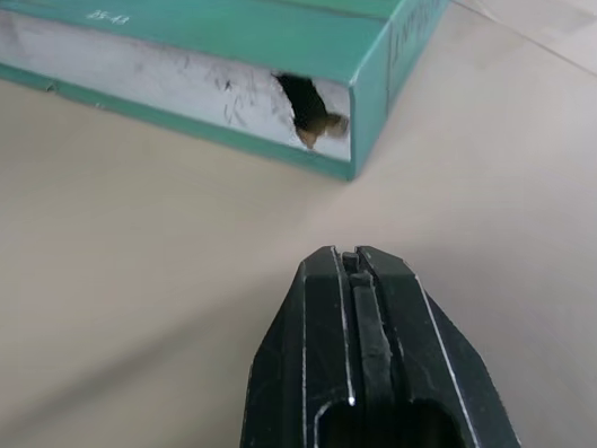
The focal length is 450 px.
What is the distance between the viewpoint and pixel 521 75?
0.437 ft

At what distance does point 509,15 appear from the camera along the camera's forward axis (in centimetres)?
15.2

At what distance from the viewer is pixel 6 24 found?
137 millimetres

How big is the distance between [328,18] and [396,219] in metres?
0.054

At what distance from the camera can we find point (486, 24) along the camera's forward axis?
0.150m

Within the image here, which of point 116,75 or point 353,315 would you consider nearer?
point 353,315

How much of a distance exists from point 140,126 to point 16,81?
0.059 meters

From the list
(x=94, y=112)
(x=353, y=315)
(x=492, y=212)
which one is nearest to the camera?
(x=353, y=315)

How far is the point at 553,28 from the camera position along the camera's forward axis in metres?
0.145

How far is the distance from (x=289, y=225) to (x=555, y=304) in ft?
0.202

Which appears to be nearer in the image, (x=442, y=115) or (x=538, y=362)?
(x=538, y=362)

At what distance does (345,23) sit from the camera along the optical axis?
11.0 cm

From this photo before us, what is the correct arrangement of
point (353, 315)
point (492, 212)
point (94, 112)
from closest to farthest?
1. point (353, 315)
2. point (492, 212)
3. point (94, 112)

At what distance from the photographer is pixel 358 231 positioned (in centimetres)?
10.8

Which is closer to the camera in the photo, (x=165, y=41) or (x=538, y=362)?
(x=538, y=362)

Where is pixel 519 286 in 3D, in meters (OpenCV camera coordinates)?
(0.046, 0.013, 0.093)

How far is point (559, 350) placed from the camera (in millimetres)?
85

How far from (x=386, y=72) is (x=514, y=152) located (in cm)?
3.9

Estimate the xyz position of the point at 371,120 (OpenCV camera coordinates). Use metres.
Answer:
(0.019, -0.027, 0.115)

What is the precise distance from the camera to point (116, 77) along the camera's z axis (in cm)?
13.4

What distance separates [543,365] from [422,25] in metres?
0.103

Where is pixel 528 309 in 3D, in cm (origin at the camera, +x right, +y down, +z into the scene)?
(4.7, 1.7, 9.0)

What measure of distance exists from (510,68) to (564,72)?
0.016 meters
